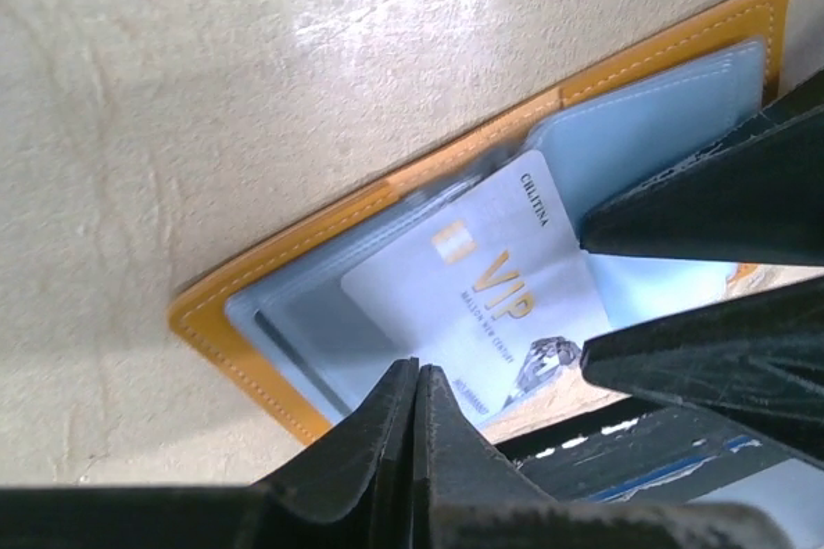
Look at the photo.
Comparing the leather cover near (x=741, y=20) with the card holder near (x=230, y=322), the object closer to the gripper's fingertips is the card holder.
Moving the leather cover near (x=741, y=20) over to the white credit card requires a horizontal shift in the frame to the left.
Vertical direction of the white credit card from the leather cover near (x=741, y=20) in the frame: down
